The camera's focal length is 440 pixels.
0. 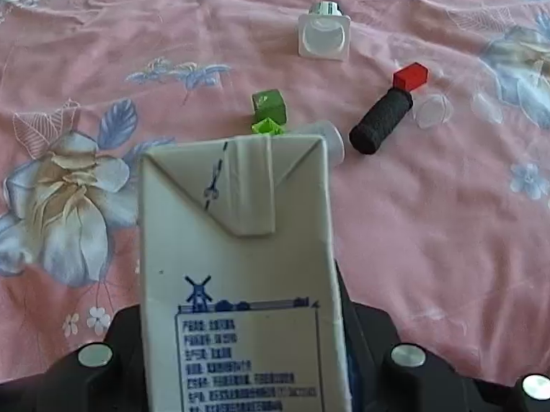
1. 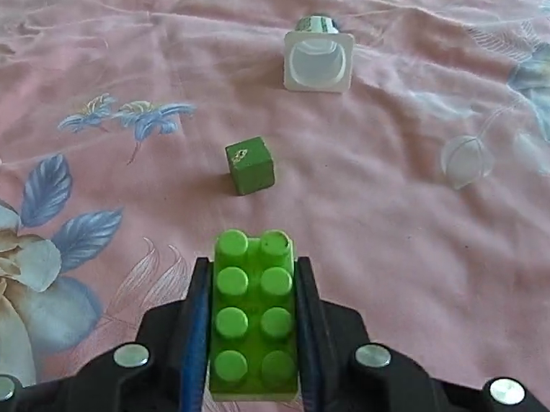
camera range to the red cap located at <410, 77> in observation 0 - 47 cm.
